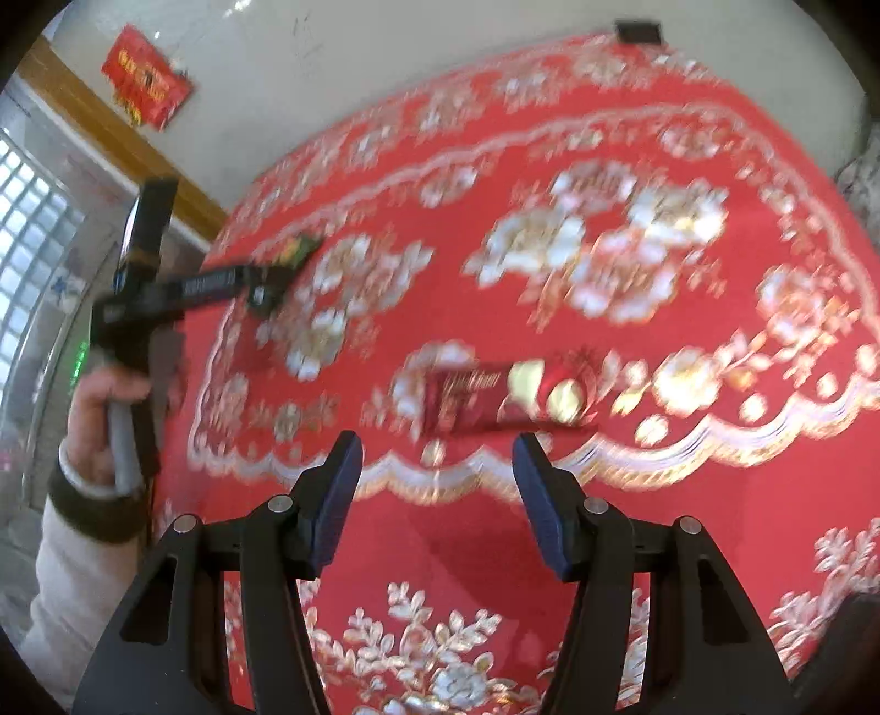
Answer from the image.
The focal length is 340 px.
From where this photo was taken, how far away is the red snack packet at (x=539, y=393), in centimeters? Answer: 13.6 centimeters.
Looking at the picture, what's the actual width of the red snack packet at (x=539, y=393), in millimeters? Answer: 29 millimeters.
